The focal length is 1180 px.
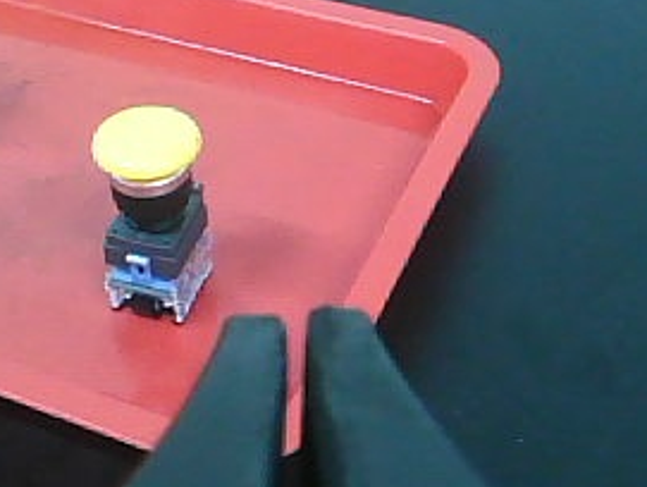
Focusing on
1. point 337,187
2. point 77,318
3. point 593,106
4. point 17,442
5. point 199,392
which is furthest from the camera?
point 593,106

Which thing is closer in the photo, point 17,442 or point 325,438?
point 325,438

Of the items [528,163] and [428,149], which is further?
[528,163]

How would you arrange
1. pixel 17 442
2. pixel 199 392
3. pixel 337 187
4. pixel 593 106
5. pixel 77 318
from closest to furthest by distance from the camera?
pixel 199 392 → pixel 17 442 → pixel 77 318 → pixel 337 187 → pixel 593 106

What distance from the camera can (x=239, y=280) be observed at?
1.535ft

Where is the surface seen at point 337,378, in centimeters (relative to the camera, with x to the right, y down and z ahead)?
(0.1, 1.1, 10.3)

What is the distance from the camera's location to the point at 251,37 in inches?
22.54

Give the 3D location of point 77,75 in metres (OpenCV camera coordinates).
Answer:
(-0.121, -0.082, 0.571)

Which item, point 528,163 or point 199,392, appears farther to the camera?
point 528,163

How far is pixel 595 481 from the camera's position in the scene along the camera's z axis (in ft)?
1.32

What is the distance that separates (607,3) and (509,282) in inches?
8.63

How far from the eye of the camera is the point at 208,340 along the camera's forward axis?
1.462 ft

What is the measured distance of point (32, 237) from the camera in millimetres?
486

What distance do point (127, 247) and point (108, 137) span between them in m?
0.04

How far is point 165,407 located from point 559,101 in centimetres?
24.5

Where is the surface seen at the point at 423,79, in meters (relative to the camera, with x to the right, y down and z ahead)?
(0.047, -0.076, 0.546)

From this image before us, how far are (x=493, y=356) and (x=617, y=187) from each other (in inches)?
4.44

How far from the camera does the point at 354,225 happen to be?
491 mm

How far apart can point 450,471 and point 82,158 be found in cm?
45.2

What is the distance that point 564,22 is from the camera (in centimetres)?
60.4

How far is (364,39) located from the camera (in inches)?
21.68

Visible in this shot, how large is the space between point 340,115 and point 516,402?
0.577 ft

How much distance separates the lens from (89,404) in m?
0.39
